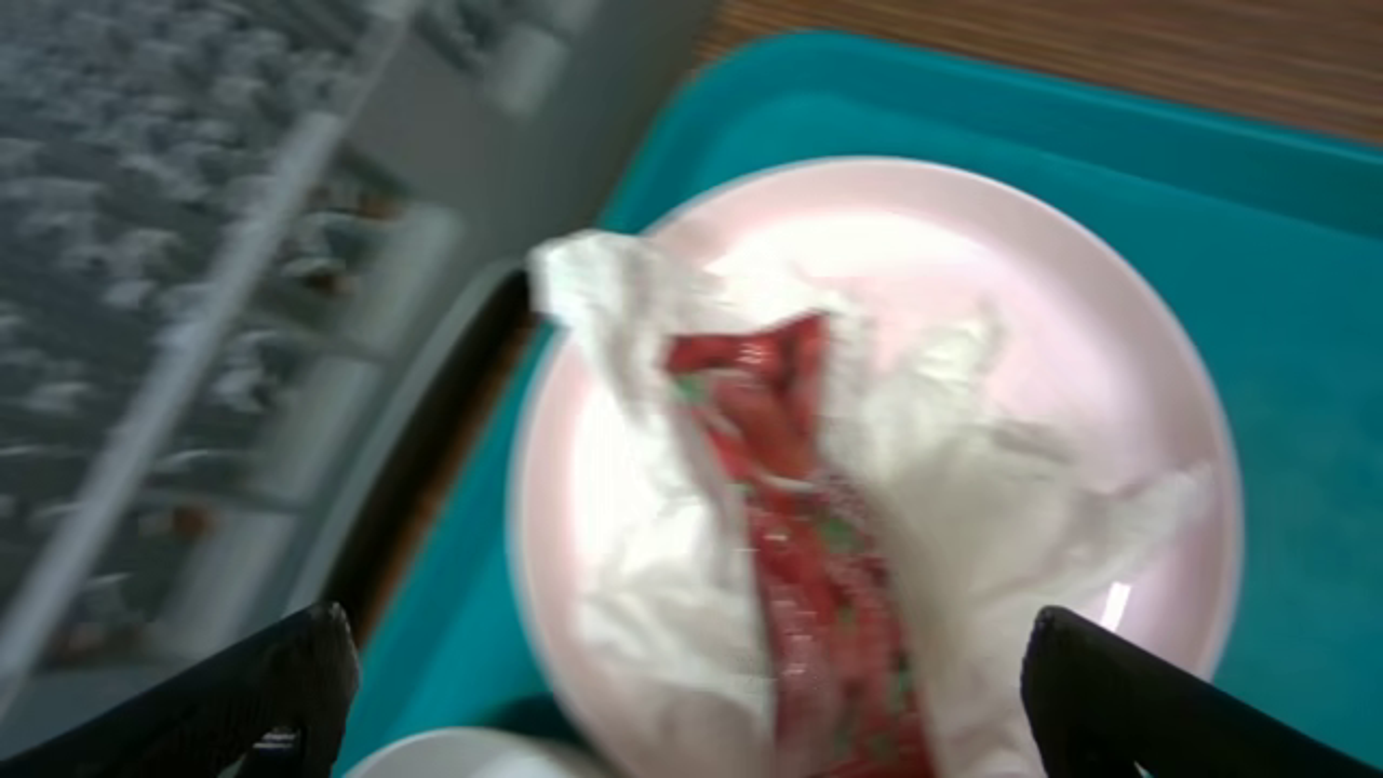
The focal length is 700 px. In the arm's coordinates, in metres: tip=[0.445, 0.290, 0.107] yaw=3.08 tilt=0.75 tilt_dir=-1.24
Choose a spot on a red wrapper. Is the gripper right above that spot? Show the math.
Red wrapper: at (848, 720)
Where the gripper would land: (780, 617)
Offset right in the picture ≈ 0.013 m
Offset up in the picture ≈ -0.020 m
Picture right, in the arm's axes = (cos(yaw), sin(yaw)) = (cos(3.08), sin(3.08)) = (-0.998, 0.062)
Picture up, in the arm's axes = (-sin(yaw), cos(yaw)) = (-0.062, -0.998)
Move = offset right × picture right + offset up × picture up = 0.013 × (-0.998, 0.062) + (-0.020) × (-0.062, -0.998) = (-0.012, 0.021) m
New position = tip + move = (0.445, 0.290) + (-0.012, 0.021) = (0.433, 0.311) m
Distance to move = √((-0.012)² + 0.021²) = 0.024 m
Lined up (within 0.02 m)? 0.024 ≥ 0.02, so no
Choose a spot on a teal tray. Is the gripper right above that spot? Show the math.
Teal tray: at (1232, 202)
Where the gripper would land: (780, 617)
Offset right in the picture ≈ 0.112 m
Offset up in the picture ≈ 0.103 m
Picture right, in the arm's axes = (cos(yaw), sin(yaw)) = (cos(3.08), sin(3.08)) = (-0.998, 0.062)
Picture up, in the arm's axes = (-sin(yaw), cos(yaw)) = (-0.062, -0.998)
Move = offset right × picture right + offset up × picture up = 0.112 × (-0.998, 0.062) + 0.103 × (-0.062, -0.998) = (-0.118, -0.096) m
New position = tip + move = (0.445, 0.290) + (-0.118, -0.096) = (0.327, 0.194) m
Distance to move = √((-0.118)² + (-0.096)²) = 0.152 m
Lined up (within 0.02 m)? 0.152 ≥ 0.02, so no
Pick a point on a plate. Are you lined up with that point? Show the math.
Plate: at (915, 234)
Where the gripper would land: (780, 617)
Offset right in the picture ≈ 0.034 m
Offset up in the picture ≈ 0.101 m
Picture right, in the arm's axes = (cos(yaw), sin(yaw)) = (cos(3.08), sin(3.08)) = (-0.998, 0.062)
Picture up, in the arm's axes = (-sin(yaw), cos(yaw)) = (-0.062, -0.998)
Move = offset right × picture right + offset up × picture up = 0.034 × (-0.998, 0.062) + 0.101 × (-0.062, -0.998) = (-0.040, -0.099) m
New position = tip + move = (0.445, 0.290) + (-0.040, -0.099) = (0.405, 0.191) m
Distance to move = √((-0.040)² + (-0.099)²) = 0.107 m
Lined up (within 0.02 m)? 0.107 ≥ 0.02, so no
